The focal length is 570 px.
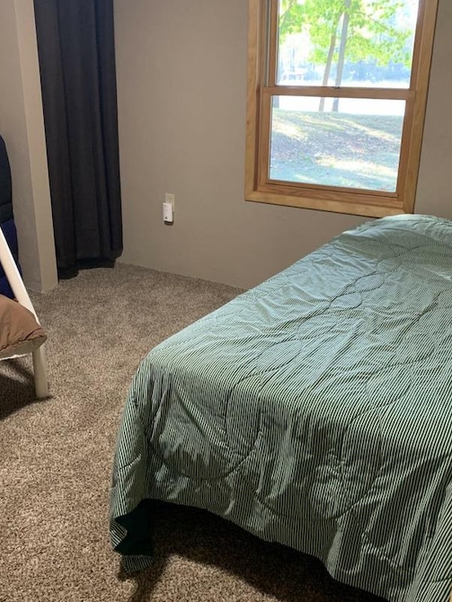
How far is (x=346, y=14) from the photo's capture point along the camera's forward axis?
9.59 feet

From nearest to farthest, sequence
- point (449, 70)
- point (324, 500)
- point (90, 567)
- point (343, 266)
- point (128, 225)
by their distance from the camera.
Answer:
point (324, 500) → point (90, 567) → point (343, 266) → point (449, 70) → point (128, 225)

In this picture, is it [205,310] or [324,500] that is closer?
[324,500]

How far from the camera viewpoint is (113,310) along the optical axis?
3.26m

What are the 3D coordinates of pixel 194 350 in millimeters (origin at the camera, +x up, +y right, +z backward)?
(-134, -84, -1536)

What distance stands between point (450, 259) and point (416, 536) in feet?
4.63

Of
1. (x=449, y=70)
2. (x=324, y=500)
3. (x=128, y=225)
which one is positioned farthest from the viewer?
(x=128, y=225)

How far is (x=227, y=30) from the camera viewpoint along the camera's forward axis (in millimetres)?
3181

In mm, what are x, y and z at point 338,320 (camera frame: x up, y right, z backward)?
(-59, 346, -1735)

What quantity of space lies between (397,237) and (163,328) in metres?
1.29

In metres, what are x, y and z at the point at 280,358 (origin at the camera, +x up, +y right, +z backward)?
(-0.15, 0.15, -1.50)

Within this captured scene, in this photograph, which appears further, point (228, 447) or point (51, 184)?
point (51, 184)

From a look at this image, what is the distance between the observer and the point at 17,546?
1.64 metres

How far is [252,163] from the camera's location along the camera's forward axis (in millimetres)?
3344

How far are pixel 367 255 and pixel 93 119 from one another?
2.09 meters

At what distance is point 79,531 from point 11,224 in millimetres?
2138

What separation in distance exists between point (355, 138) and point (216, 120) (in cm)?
85

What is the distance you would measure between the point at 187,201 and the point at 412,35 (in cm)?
163

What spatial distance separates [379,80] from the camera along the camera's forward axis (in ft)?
9.63

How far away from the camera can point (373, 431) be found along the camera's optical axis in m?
1.24

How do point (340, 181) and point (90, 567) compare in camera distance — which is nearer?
point (90, 567)

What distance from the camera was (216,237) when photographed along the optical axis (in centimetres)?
363

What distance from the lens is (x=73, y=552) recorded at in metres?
1.62
